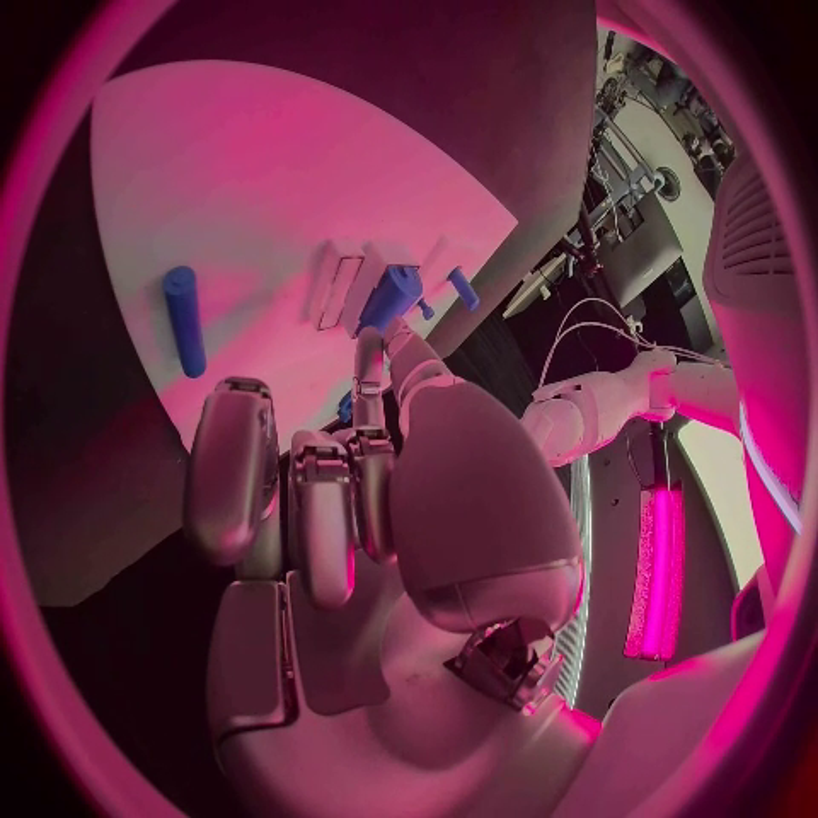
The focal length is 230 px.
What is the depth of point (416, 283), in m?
0.159
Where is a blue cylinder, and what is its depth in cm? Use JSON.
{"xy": [399, 288], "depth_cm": 14.6}
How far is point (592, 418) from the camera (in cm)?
29.1
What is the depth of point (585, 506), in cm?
213.1
